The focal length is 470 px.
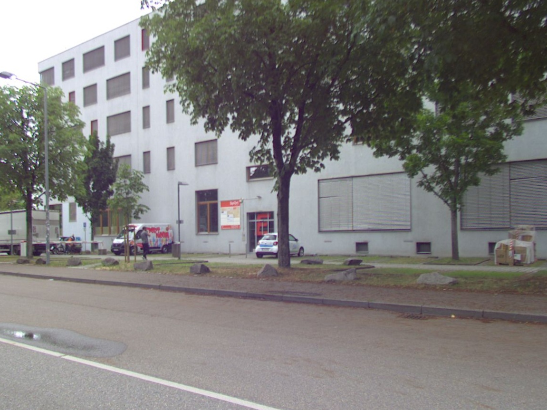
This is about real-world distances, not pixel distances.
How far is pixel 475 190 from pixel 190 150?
67.9 feet

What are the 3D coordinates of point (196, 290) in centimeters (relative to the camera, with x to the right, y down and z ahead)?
(-203, 219, 1225)

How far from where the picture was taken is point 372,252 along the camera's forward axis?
30.4 m

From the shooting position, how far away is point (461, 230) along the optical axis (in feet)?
91.7

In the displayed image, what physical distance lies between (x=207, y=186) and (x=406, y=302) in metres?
28.8

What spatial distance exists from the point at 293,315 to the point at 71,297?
19.5ft

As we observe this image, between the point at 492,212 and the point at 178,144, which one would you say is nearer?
the point at 492,212

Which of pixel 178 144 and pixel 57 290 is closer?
pixel 57 290

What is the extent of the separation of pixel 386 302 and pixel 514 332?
2.47m

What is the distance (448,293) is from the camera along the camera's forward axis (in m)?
10.9

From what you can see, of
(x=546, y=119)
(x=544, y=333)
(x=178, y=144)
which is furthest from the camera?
(x=178, y=144)

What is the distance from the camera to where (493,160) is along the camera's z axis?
2453 centimetres

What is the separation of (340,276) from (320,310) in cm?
379

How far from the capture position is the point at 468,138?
76.4ft

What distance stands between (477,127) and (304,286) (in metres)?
17.2

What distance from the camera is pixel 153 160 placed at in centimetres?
4046

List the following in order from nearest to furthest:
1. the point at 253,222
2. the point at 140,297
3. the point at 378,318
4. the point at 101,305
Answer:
the point at 378,318, the point at 101,305, the point at 140,297, the point at 253,222

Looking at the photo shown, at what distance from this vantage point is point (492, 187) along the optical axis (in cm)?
2747

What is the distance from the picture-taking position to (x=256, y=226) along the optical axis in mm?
34999

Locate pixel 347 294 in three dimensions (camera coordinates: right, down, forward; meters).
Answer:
(1.64, 1.98, 11.07)

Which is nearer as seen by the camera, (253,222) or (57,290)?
(57,290)

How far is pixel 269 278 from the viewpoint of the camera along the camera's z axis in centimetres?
1428

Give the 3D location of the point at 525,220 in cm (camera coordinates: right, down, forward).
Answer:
(1266, 86, 2666)
